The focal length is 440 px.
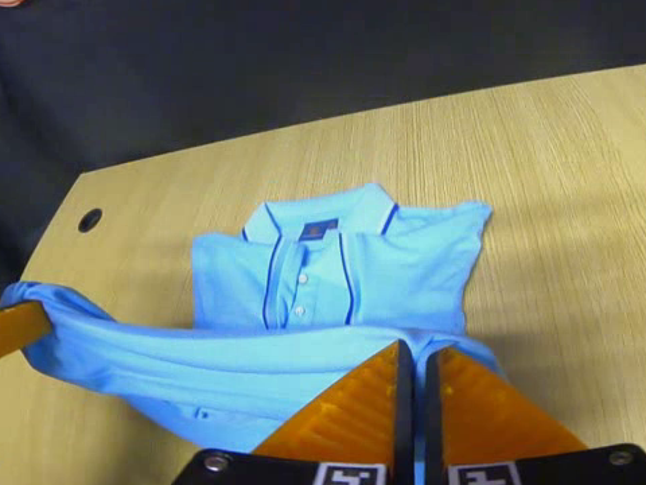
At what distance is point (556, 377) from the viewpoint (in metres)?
0.256

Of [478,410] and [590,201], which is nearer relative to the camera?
[478,410]

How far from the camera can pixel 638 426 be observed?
206 millimetres

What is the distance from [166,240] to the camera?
519mm

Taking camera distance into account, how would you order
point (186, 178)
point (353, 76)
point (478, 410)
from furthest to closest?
point (186, 178)
point (353, 76)
point (478, 410)

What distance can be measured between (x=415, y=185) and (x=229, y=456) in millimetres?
382

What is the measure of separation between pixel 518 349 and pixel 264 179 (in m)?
0.368

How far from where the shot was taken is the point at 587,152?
361mm

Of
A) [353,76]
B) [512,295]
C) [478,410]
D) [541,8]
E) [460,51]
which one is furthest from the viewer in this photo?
[353,76]

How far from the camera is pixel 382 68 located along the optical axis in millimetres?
462

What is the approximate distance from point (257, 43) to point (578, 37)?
0.375 meters

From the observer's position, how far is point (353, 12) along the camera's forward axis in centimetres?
38.9

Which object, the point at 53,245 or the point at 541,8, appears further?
the point at 53,245

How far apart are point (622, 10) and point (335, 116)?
39.7 centimetres

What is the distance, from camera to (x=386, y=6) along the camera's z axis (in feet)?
1.231

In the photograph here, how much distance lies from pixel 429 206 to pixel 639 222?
0.649ft

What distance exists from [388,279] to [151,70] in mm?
427

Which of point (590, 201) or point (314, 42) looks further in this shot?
point (314, 42)

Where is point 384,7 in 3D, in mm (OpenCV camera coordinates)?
(54, -271, 377)

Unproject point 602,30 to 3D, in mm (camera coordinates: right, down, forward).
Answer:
(309, -262, 351)

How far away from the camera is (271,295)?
39.9 cm

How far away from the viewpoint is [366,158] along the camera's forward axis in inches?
19.00

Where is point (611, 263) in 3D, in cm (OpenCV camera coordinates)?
(22.4, 2.9, 28.6)
